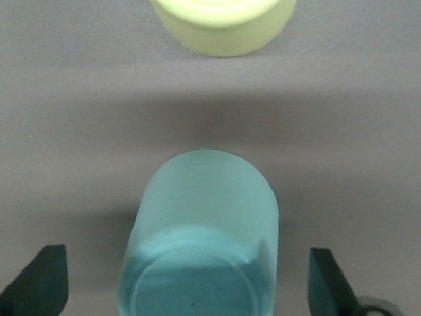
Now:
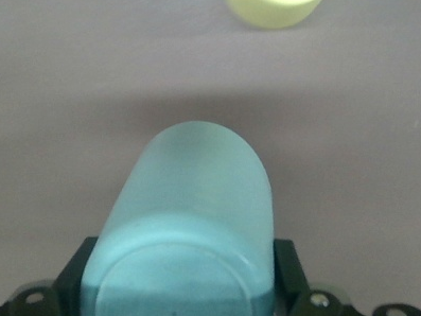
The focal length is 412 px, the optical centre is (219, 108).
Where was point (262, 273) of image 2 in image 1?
moved
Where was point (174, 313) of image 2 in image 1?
moved
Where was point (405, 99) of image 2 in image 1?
[413, 156]
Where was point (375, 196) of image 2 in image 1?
[371, 290]
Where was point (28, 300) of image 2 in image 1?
on the gripper
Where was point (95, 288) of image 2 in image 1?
moved
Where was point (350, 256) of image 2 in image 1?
out of view
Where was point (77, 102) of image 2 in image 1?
out of view
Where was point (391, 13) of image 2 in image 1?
[393, 35]
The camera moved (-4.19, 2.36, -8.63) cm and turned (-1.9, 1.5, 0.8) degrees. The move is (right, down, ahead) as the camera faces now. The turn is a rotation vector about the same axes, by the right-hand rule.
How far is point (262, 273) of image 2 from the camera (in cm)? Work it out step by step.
Same point in image 1: it moved, so can't triangulate
Depth: about 11.6 cm
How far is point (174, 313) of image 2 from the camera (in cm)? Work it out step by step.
Same point in image 1: it moved, so can't triangulate
Depth: about 11.5 cm
